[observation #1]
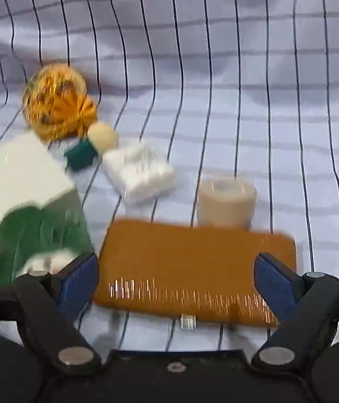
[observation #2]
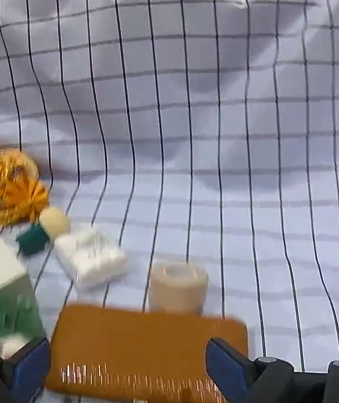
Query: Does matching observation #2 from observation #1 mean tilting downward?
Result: No.
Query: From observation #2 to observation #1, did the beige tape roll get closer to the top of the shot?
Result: Yes.
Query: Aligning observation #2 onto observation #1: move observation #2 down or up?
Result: Up.
